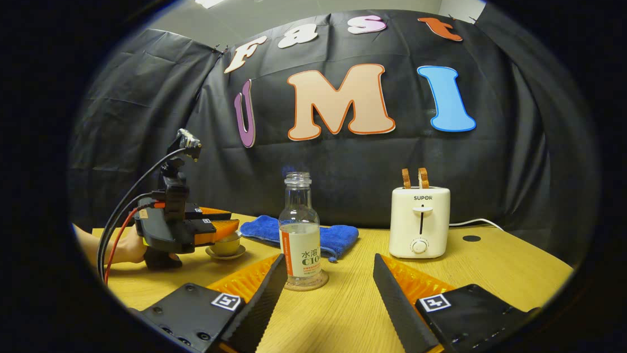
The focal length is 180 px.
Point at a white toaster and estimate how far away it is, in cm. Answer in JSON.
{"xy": [419, 221], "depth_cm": 32.1}
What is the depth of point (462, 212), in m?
0.495
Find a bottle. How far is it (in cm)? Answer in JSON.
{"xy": [300, 232], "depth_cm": 25.1}
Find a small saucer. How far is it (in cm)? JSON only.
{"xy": [226, 253], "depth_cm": 31.4}
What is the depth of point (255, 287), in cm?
8.6
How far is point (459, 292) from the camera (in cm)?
6.0
